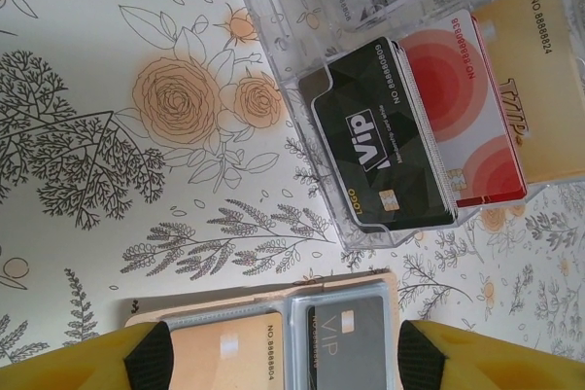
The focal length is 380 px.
Operator: When the black card @ 367,119 and the orange-tan card @ 227,383 are slid together sideways, which edge of the black card @ 367,119 makes contact, right or left?
Robot: Left
Operator: Of the dark grey plastic VIP card @ 348,388 and the orange-tan card @ 227,383, how many sit further right in the photo than the orange-tan card @ 227,383: one or none?
Robot: One
